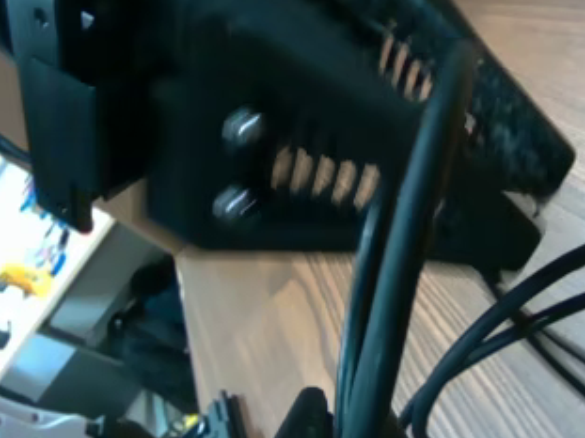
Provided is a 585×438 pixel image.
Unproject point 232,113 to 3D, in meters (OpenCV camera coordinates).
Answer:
(-0.012, -0.021, 0.122)

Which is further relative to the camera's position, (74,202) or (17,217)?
(17,217)

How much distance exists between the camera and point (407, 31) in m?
0.139

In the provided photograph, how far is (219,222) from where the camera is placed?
13.7 cm

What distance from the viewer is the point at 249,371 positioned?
0.637 metres

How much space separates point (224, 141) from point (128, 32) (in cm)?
2.8

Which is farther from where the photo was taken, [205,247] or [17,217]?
[17,217]

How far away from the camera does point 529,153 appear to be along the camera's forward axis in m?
0.136

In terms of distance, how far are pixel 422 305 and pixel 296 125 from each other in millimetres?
372

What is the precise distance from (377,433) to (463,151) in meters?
0.057

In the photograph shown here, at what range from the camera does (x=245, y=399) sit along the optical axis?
618mm

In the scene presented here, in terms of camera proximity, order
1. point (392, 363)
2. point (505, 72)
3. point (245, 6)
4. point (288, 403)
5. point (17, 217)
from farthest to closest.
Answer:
point (17, 217), point (288, 403), point (505, 72), point (245, 6), point (392, 363)

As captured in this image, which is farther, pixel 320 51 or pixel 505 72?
pixel 505 72

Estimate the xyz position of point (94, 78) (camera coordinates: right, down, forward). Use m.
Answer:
(-0.039, -0.028, 0.123)

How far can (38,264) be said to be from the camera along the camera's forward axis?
88.41 inches

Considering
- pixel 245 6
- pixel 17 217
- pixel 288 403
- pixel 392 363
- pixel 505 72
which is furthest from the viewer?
pixel 17 217

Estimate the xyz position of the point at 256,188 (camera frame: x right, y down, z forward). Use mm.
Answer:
(-7, -7, 134)

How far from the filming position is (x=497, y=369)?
15.23 inches

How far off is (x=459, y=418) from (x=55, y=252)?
201.2cm

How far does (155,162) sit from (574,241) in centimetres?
32.7

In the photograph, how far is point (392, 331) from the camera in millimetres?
74

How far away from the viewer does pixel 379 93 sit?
109 mm
